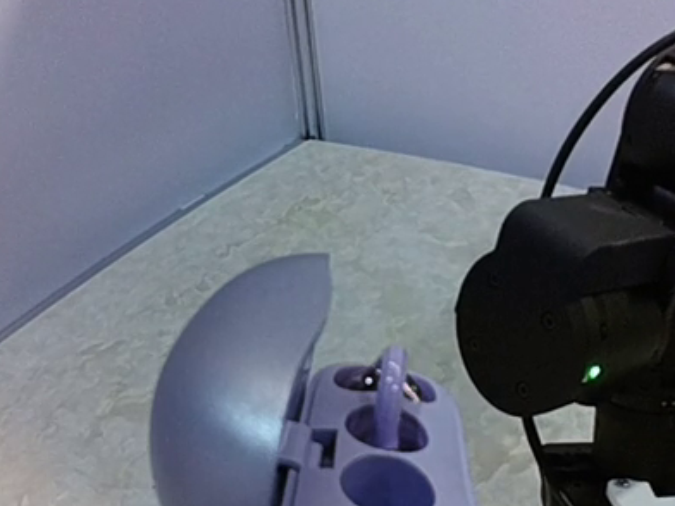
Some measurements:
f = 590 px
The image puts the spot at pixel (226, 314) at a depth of eight centimetres.
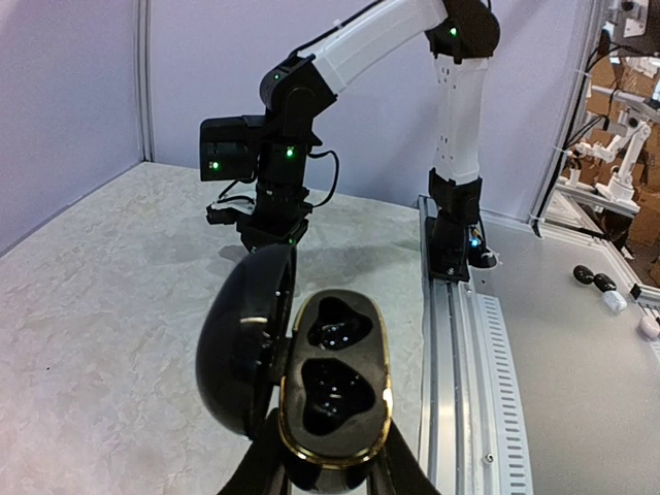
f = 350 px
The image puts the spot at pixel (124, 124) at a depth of seventy-six centimetres.
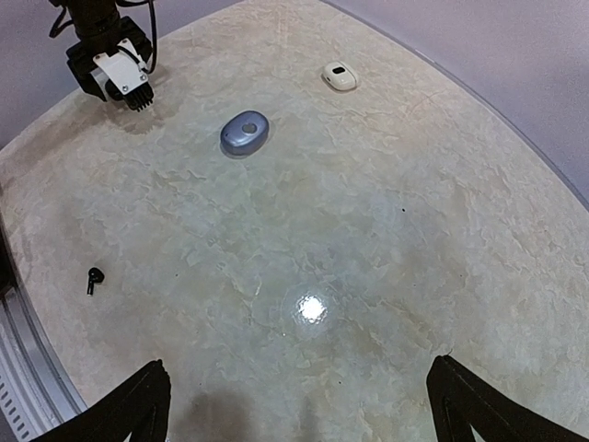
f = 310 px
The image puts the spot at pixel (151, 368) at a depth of eight centimetres.
